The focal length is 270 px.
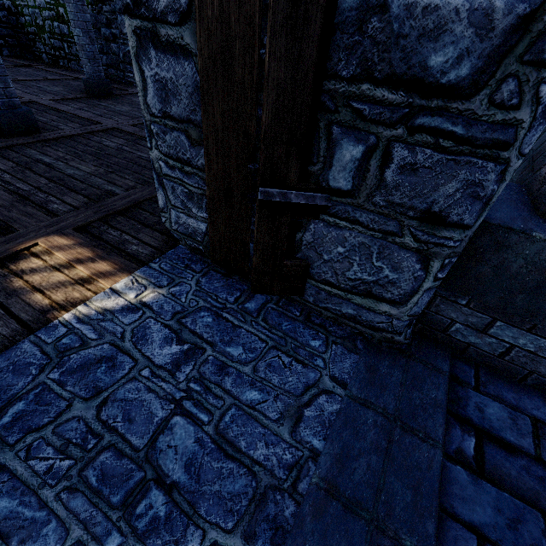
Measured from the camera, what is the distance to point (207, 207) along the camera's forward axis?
7.20 ft

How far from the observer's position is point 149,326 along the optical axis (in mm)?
2004

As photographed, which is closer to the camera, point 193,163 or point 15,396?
point 15,396

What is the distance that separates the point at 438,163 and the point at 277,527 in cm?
183

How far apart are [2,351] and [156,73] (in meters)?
2.09

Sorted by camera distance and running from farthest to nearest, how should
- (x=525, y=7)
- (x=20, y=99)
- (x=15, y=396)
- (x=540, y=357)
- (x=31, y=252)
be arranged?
(x=20, y=99) → (x=31, y=252) → (x=540, y=357) → (x=15, y=396) → (x=525, y=7)

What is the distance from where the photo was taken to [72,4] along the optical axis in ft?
22.0

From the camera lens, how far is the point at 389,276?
1.71 m

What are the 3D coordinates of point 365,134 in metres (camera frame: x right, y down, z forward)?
(0.46, -0.69, 1.37)

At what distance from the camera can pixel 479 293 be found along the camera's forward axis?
1796 mm

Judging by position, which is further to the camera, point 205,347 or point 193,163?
point 193,163

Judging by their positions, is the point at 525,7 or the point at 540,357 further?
the point at 540,357

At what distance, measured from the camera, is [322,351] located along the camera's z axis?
198 cm

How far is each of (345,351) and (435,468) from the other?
0.80m

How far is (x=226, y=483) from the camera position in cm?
135

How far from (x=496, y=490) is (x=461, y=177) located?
5.40 feet

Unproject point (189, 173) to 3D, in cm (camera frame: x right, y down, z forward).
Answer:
(-65, -77, 212)

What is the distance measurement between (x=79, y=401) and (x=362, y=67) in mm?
2274

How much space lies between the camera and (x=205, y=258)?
2629 mm

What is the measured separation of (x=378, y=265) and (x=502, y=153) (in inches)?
30.9

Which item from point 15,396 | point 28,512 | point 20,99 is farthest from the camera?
point 20,99

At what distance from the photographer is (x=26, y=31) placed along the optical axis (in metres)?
11.7

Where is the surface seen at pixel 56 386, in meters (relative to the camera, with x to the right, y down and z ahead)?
(-1.28, 0.67, 1.62)
